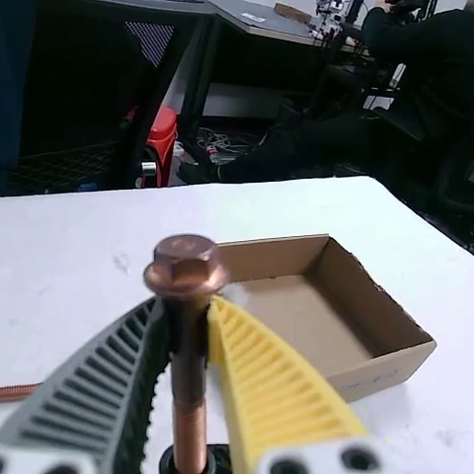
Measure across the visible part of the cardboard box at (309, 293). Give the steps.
True size ≈ 17.1 cm
Opposite edges: (251, 241), (406, 378)
Size in the image = √((406 - 251)² + (378 - 241)²) = 207 px
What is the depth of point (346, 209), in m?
0.623
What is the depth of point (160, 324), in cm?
11.3
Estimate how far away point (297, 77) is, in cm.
211.8
